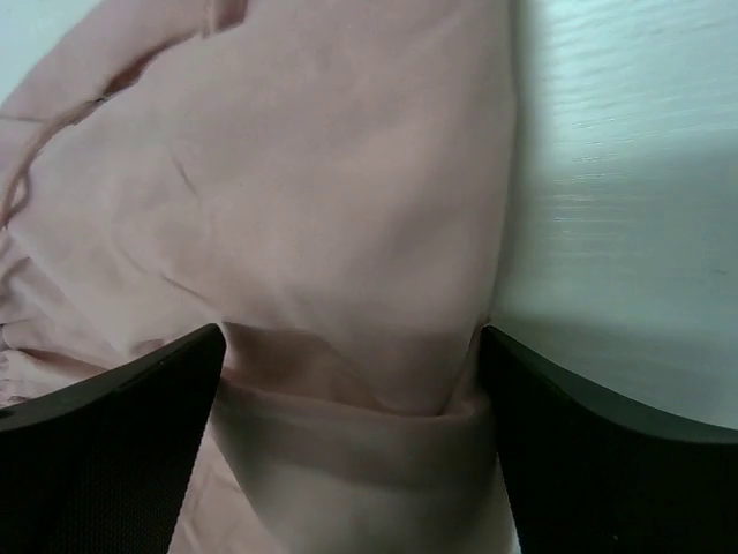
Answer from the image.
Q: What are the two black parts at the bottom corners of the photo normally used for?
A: Gripping and holding objects
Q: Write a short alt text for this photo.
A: Two black gripper fingers pinch a pinkish fabric item on a pale surface.
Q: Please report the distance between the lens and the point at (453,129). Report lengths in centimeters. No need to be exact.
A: 12 centimetres.
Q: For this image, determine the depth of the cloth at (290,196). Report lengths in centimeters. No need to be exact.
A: 15 centimetres.
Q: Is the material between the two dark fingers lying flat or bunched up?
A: It is bunched up, with a fold between the two fingers.
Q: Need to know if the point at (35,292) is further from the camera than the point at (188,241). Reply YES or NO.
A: YES.
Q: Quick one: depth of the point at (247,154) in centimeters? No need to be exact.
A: 16 centimetres.
